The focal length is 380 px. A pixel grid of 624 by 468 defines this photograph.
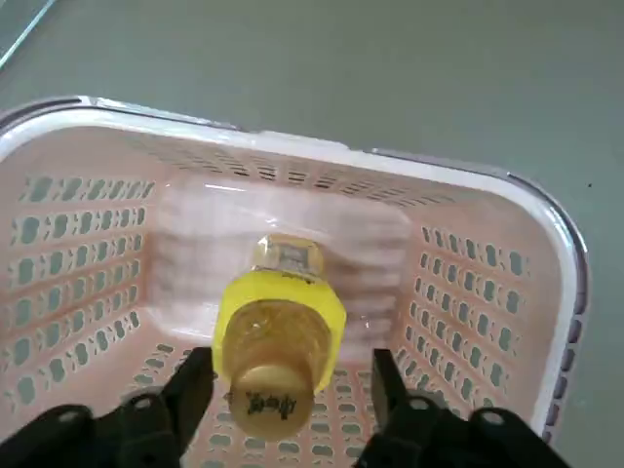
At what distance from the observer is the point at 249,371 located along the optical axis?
0.426 feet

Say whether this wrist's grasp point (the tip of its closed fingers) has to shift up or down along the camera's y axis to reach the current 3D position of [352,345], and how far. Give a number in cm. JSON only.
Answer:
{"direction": "down", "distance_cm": 5.0}

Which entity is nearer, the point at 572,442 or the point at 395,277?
the point at 395,277

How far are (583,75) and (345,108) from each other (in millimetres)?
221

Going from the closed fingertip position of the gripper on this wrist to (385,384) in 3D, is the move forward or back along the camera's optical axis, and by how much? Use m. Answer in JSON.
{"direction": "back", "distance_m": 0.040}

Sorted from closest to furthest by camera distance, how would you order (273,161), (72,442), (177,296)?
(72,442) < (273,161) < (177,296)

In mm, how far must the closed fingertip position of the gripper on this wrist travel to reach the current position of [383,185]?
119

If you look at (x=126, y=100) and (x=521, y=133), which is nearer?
(x=126, y=100)

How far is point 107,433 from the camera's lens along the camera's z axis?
9.8 cm

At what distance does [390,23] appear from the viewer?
0.326 metres

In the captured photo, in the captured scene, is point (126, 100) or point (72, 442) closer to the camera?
point (72, 442)

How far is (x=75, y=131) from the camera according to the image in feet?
0.536

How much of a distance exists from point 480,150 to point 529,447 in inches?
12.14

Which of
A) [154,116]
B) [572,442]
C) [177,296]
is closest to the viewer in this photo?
[154,116]

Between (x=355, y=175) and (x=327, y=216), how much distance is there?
0.134 m

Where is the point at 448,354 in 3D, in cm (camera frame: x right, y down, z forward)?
(9.7, 8.2, 26.9)

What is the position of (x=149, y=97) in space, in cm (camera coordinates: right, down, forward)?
(-14.0, -12.2, 32.1)

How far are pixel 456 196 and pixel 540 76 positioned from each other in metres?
0.229

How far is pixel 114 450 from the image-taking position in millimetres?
84

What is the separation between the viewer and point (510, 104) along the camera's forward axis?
0.342 m

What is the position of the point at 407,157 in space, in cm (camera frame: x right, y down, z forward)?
(4.3, -3.8, 17.4)

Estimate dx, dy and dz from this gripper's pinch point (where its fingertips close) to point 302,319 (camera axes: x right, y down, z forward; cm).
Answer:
(0.4, -1.6, 0.7)

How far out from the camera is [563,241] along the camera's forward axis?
176mm

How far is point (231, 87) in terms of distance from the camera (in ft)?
1.066

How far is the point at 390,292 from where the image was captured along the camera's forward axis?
35.2 cm

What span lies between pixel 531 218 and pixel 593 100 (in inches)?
10.14

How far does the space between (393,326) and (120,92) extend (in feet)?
1.042
